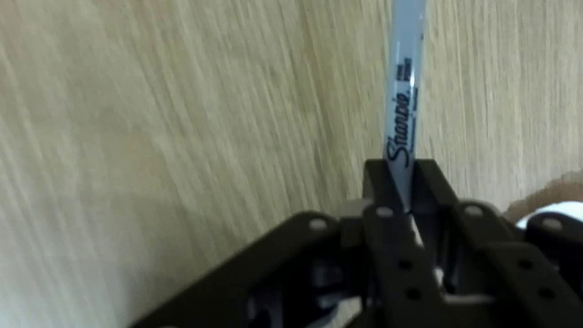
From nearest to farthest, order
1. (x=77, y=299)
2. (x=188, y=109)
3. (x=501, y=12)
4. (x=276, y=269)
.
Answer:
1. (x=276, y=269)
2. (x=501, y=12)
3. (x=188, y=109)
4. (x=77, y=299)

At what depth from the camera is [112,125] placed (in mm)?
202

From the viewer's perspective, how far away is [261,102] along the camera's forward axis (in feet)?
0.640

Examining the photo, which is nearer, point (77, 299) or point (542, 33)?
point (542, 33)

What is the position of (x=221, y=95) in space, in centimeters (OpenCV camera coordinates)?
(-2.8, -2.8, 19.4)

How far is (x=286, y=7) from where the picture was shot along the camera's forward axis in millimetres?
179

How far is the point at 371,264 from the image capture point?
0.100 metres

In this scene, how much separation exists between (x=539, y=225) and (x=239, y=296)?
7.7cm

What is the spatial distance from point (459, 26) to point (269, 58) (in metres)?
0.075

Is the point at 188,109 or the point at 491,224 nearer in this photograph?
the point at 491,224

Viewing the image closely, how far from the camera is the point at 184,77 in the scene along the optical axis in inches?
7.56

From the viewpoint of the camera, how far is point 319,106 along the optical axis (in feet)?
0.639

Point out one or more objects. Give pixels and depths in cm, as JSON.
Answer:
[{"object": "pen", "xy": [406, 53], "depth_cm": 15.0}]

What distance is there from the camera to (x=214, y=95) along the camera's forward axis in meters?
0.195

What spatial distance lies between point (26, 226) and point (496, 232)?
203mm

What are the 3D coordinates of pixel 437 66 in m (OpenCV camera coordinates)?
(0.058, -0.039, 0.186)

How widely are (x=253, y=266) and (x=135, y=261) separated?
0.143 m

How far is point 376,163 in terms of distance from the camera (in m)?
0.161
